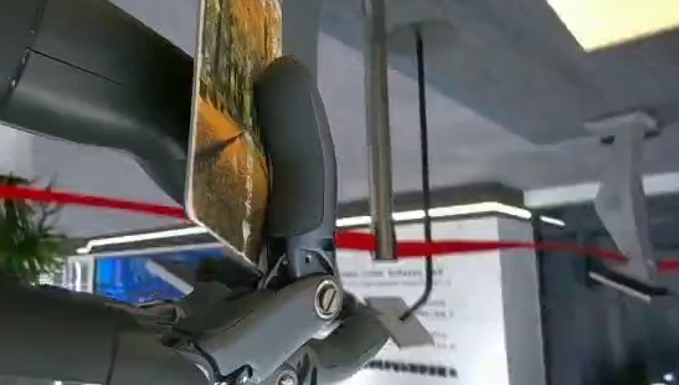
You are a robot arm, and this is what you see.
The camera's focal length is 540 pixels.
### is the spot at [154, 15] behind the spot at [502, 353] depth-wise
no

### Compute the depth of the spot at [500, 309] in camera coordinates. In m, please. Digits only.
4.99

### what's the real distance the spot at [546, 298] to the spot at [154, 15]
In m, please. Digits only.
4.95

